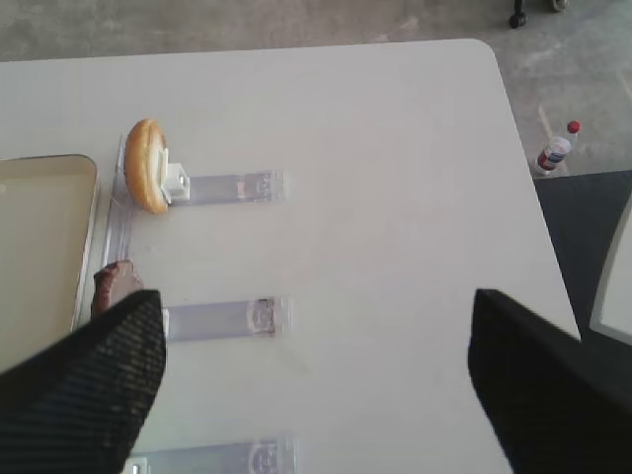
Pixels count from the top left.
Input: point (x=328, y=372) further from lens than the bottle
Format: JSON
Output: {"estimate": false}
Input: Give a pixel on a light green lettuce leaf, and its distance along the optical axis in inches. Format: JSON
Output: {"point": null, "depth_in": null}
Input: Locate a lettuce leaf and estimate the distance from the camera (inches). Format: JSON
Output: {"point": null, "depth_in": null}
